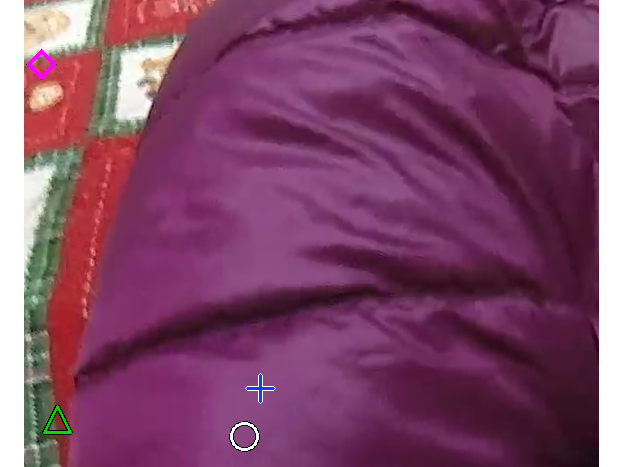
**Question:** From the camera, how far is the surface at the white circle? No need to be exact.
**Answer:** 7 centimeters

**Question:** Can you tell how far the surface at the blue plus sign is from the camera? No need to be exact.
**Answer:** 7 centimeters

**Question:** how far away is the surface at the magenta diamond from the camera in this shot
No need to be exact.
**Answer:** 25 centimeters

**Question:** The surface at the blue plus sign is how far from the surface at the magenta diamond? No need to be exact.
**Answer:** 24 centimeters

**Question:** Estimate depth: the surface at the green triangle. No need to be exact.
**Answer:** 12 centimeters

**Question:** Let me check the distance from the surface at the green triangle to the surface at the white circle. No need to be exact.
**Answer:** 8 centimeters

